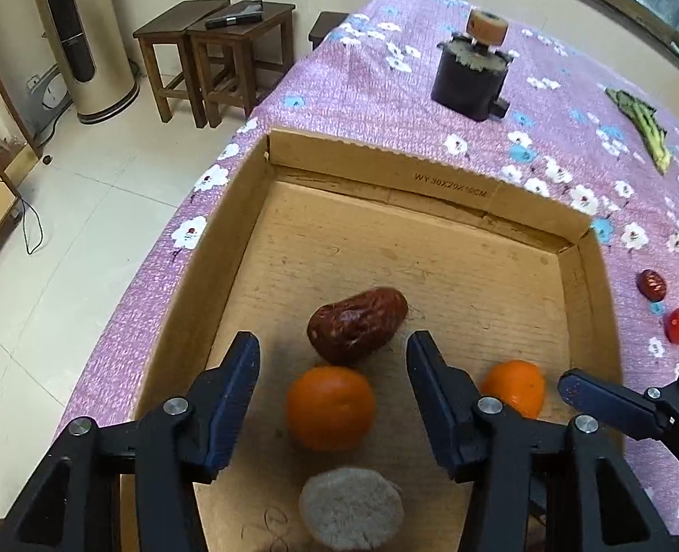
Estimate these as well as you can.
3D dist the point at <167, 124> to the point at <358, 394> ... 1.576 m.
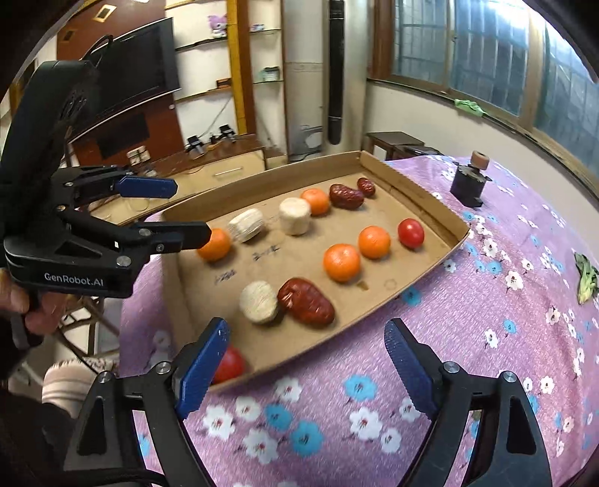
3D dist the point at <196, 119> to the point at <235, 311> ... 1.997 m.
